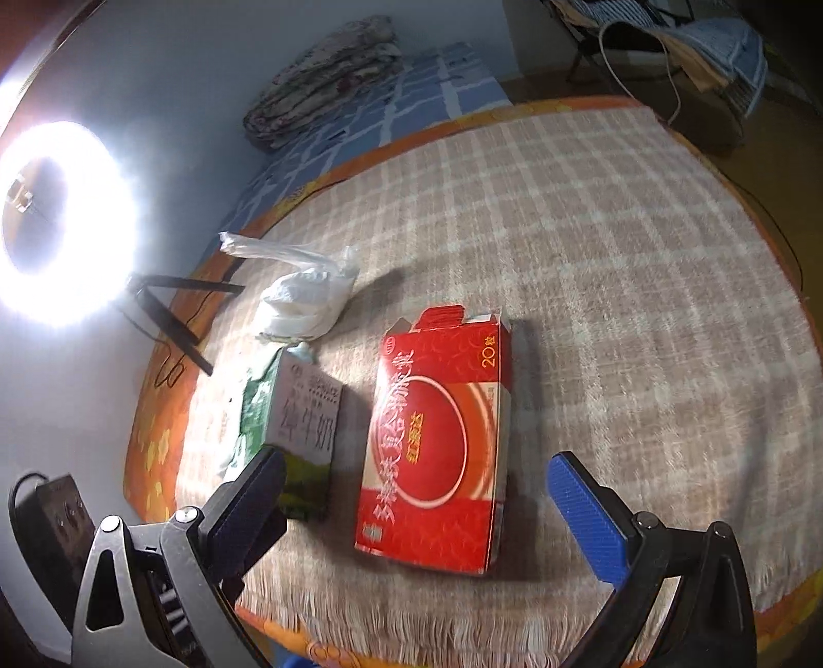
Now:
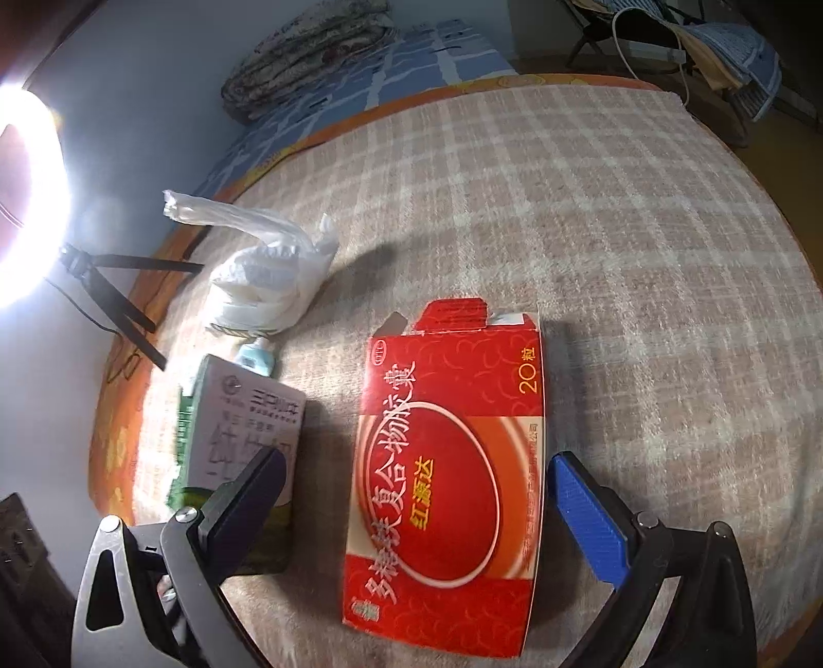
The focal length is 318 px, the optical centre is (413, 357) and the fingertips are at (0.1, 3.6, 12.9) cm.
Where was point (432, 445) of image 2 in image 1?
[423, 404]
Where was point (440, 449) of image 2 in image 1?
[428, 406]
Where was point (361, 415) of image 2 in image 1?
[376, 389]
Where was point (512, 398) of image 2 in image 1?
[476, 370]
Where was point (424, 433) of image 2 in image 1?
[417, 397]
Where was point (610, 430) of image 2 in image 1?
[558, 396]
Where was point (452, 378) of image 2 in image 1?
[437, 359]
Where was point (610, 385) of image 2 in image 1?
[559, 363]
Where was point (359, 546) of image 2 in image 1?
[371, 482]
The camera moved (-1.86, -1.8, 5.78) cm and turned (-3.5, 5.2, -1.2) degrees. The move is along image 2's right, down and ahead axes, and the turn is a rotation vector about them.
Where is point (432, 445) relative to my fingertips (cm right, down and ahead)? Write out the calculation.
Match in image 1: (423, 404)
Lens distortion: small
With the camera's turn undone = (423, 404) rotated by (3.5, -5.2, 1.2) degrees = (393, 384)
Shift in y = 384 − 445 = -61 px
Pixels from centre = 384 − 357 = 27 px
Depth = (focal length × move down − pixels from centre × move ahead) ÷ shift = (318 × (-1.8) − 27 × 5.78) ÷ (-61) = (-572.4 − 156.06) ÷ (-61) = -728.46 ÷ (-61) = 11.9 cm
Right of the camera = (x − centre x) × depth ÷ focal length = (432 − 413) × 11.9 ÷ 318 = 0.7 cm
Down from the camera = (y − centre y) × depth ÷ focal length = (445 − 357) × 11.9 ÷ 318 = 3.3 cm
From the fingertips = (right, down, depth) − fingertips = (0.7, 3.3, 11.9) − (0.1, 3.6, 12.9) = (0.6, -0.3, -1.0) cm
Would the fingertips close on that exact spot? yes
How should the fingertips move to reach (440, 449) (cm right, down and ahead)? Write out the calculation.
Match in image 1: (428, 406)
Lens distortion: small
With the camera's turn undone = (428, 406) rotated by (3.5, -5.2, 1.2) degrees = (398, 386)
Shift in y = 386 − 449 = -63 px
Pixels from centre = 386 − 357 = 29 px
Depth = (focal length × move down − pixels from centre × move ahead) ÷ shift = (318 × (-1.8) − 29 × 5.78) ÷ (-63) = (-572.4 − 167.62) ÷ (-63) = -740.02 ÷ (-63) = 11.7 cm
Right of the camera = (x − centre x) × depth ÷ focal length = (440 − 413) × 11.7 ÷ 318 = 1.0 cm
Down from the camera = (y − centre y) × depth ÷ focal length = (449 − 357) × 11.7 ÷ 318 = 3.4 cm
From the fingertips = (right, down, depth) − fingertips = (1.0, 3.4, 11.7) − (0.1, 3.6, 12.9) = (0.9, -0.2, -1.2) cm
Would the fingertips close on that exact spot? yes
